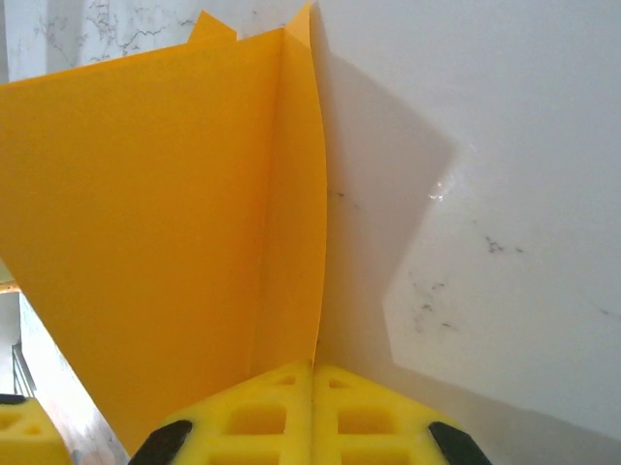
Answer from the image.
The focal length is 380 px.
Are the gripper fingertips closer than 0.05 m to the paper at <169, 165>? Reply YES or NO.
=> NO
